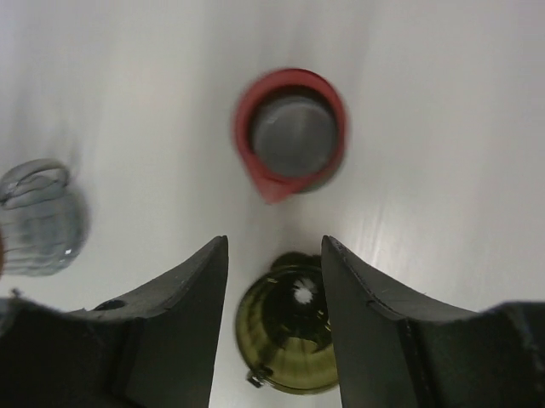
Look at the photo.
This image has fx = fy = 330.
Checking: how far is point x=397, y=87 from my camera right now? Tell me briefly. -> Roughly 0.314 m.
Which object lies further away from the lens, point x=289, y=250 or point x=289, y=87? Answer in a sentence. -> Point x=289, y=250 lies farther out.
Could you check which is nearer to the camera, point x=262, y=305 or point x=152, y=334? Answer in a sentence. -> Point x=152, y=334 is nearer the lens.
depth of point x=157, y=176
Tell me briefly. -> Maybe 0.350 m.
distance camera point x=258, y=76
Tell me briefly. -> About 0.329 m.
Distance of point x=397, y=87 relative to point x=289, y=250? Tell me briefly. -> About 0.188 m, straight-line.
